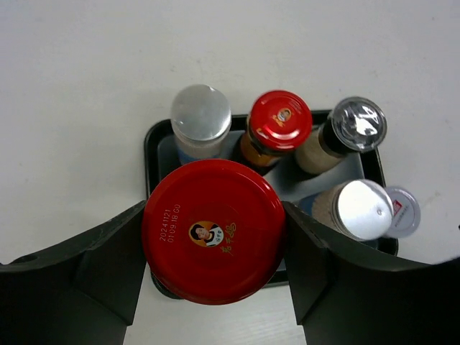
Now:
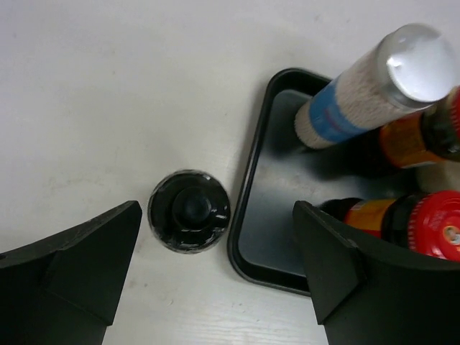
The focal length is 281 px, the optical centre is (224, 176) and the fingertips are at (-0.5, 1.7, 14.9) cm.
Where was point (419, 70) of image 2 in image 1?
[190, 122]
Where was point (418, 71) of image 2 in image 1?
[190, 123]
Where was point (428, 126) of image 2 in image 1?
[250, 141]
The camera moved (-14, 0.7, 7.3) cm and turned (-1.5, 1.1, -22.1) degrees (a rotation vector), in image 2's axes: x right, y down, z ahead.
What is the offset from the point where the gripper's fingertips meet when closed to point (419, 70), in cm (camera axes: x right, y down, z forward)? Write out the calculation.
Match in image 1: (190, 122)
Lens distortion: small
With the camera's turn undone = (190, 122) rotated by (1.5, -1.1, 22.1) degrees = (209, 104)
Parallax in x = 209 - 419 = -210 px
Pixels from centre = 209 - 224 = -15 px
Depth = (focal length * move right - pixels from centre * move ahead) / parallax = (281 * (-14) - (-15) * 7.3) / (-210) = (-3934 - (-109.5)) / (-210) = -3824.5 / (-210) = 18.2 cm
Right of the camera: about 12.8 cm
Down from the camera: about -7.0 cm
From the fingertips = (right, down, depth) - fingertips = (12.8, -7.0, 18.2) - (-0.5, 1.7, 14.9) = (13.3, -8.7, 3.3) cm
Between the fingers? no
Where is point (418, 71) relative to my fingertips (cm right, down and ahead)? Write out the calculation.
Match in image 1: (190, 123)
Lens distortion: small
With the camera's turn undone = (190, 123) rotated by (1.5, -1.1, 22.1) degrees = (208, 105)
Parallax in x = 208 - 418 = -210 px
Pixels from centre = 208 - 224 = -16 px
Depth = (focal length * move right - pixels from centre * move ahead) / parallax = (281 * (-14) - (-16) * 7.3) / (-210) = (-3934 - (-116.8)) / (-210) = -3817.2 / (-210) = 18.2 cm
Right of the camera: about 12.8 cm
Down from the camera: about -6.9 cm
From the fingertips = (right, down, depth) - fingertips = (12.8, -6.9, 18.2) - (-0.5, 1.7, 14.9) = (13.3, -8.6, 3.3) cm
Between the fingers? no
